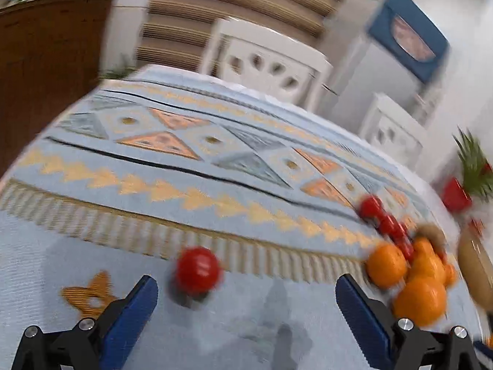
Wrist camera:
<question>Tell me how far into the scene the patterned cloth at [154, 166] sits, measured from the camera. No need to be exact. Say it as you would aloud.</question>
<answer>Eighteen centimetres</answer>
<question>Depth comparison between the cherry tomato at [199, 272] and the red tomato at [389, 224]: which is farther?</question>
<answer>The red tomato</answer>
